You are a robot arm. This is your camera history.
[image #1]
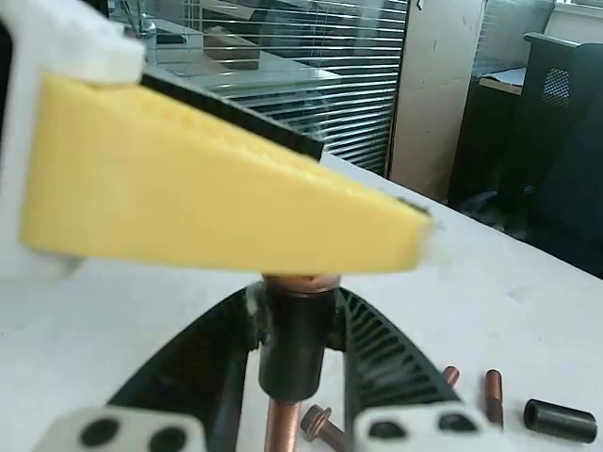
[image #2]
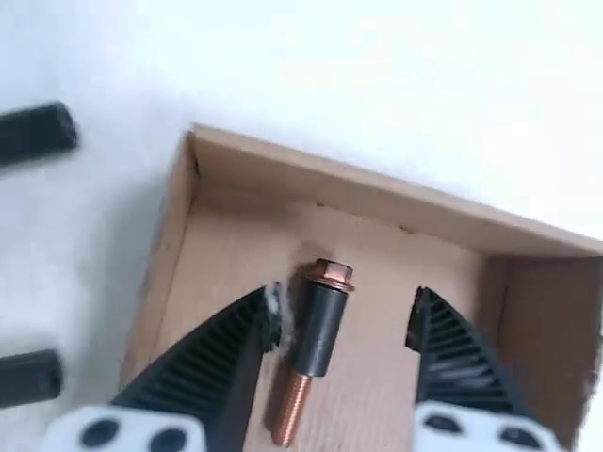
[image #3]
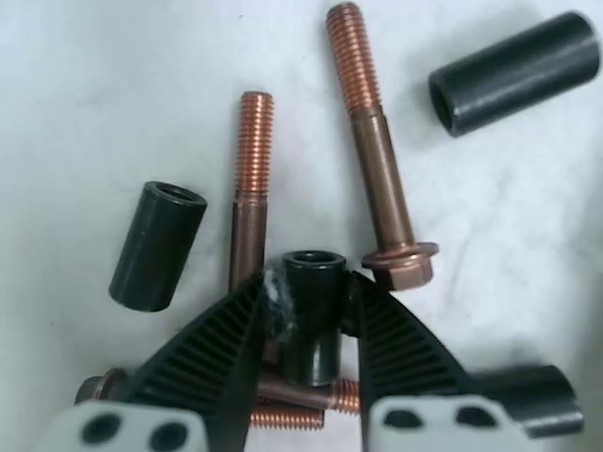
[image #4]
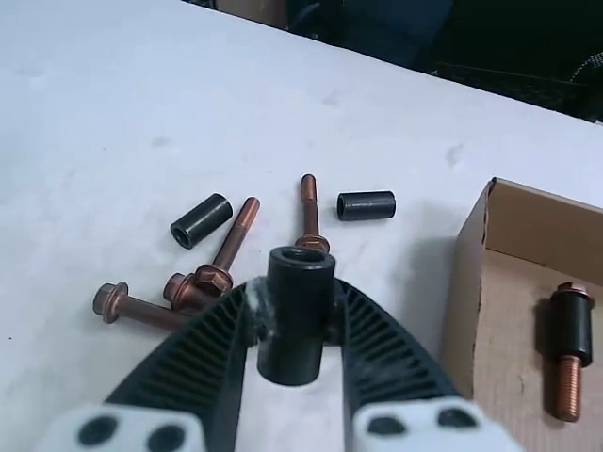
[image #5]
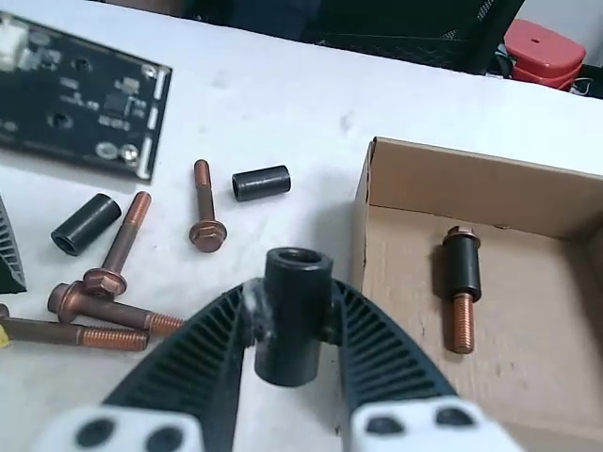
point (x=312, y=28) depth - 51.0 cm
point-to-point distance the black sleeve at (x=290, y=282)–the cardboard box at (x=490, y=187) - 18.7 cm
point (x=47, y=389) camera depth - 18.3 cm
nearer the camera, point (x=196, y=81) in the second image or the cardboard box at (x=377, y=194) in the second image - The cardboard box at (x=377, y=194) in the second image
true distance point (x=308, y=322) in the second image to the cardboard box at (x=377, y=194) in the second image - 6.1 cm
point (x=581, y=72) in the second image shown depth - 22.3 cm
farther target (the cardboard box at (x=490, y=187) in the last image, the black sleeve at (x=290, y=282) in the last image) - The cardboard box
